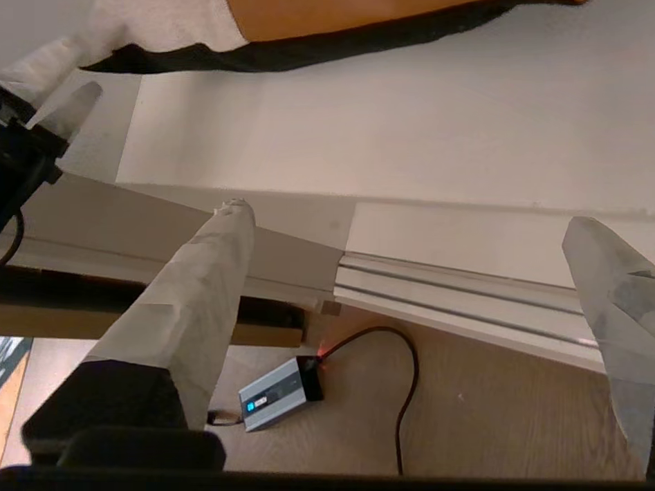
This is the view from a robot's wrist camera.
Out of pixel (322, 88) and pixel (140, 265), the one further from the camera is pixel (140, 265).
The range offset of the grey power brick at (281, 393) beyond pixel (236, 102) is 58.4 centimeters.
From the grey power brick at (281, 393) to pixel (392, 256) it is 41.1 centimeters.
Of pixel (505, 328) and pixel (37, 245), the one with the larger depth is pixel (505, 328).
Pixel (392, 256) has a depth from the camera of 84.1 centimeters.
